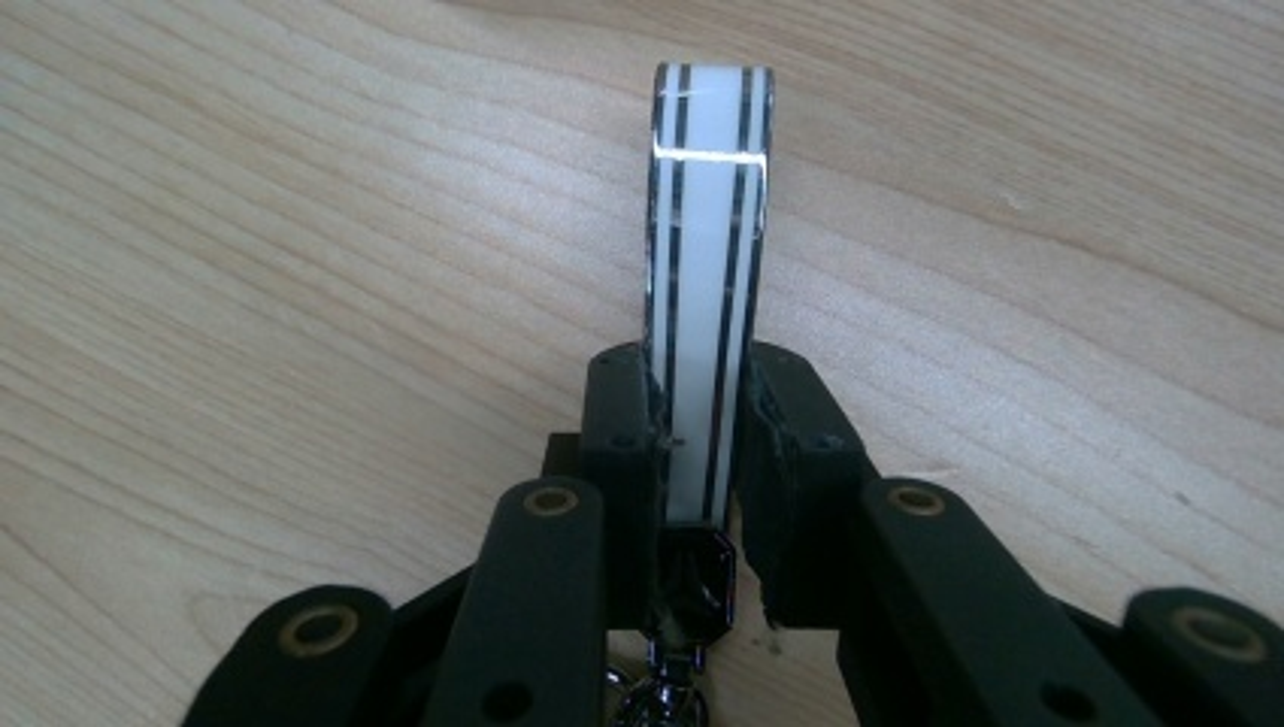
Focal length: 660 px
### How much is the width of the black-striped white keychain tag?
roughly 0.5 in

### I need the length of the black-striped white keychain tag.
roughly 2.4 in

